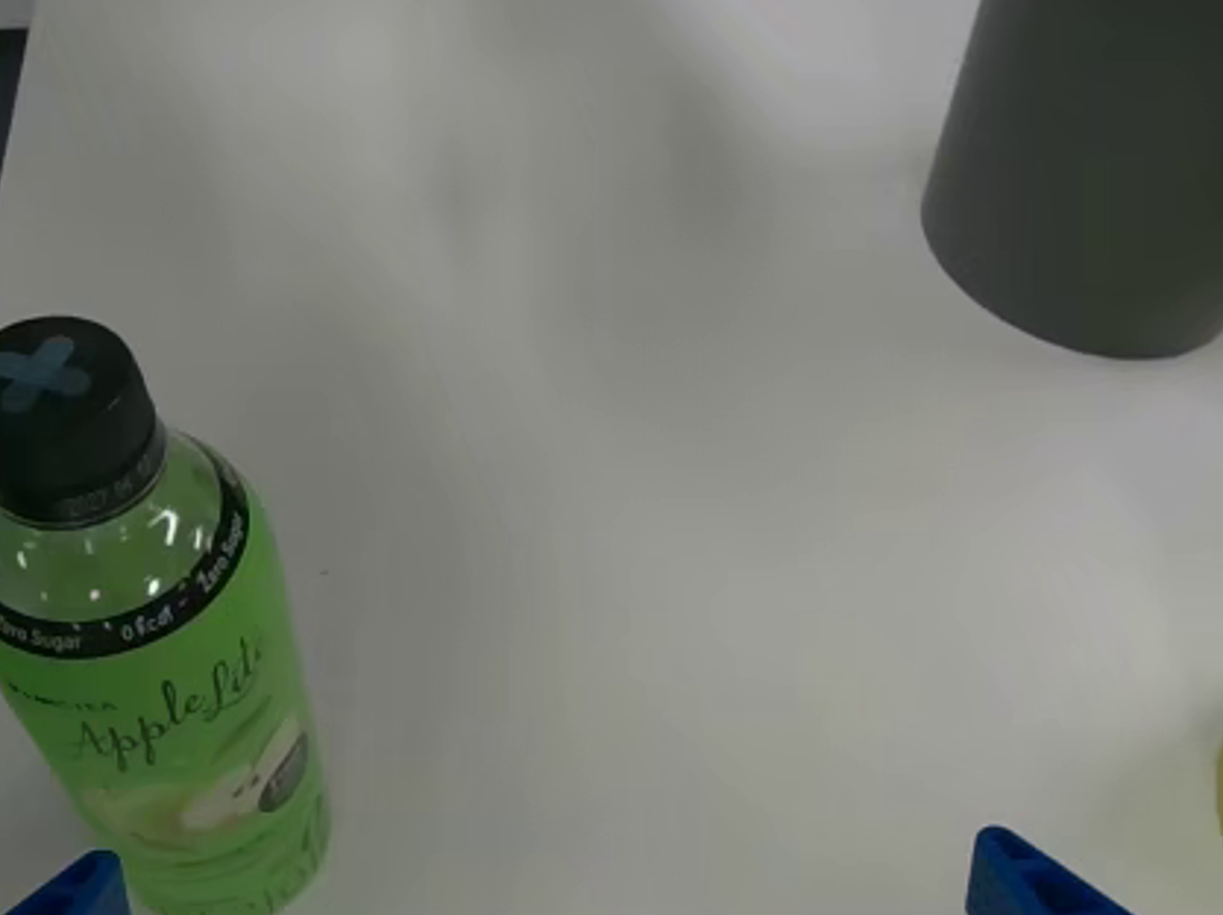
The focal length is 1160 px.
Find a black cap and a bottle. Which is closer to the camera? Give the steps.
Black cap: at (39, 417), depth: about 18.6 cm
Bottle: at (133, 605), depth: about 21.2 cm
Comparison: 18.6 < 21.2
Closer to the camera: black cap
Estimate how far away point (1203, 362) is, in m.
0.52
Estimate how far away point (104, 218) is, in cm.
51.2
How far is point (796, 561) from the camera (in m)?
0.44
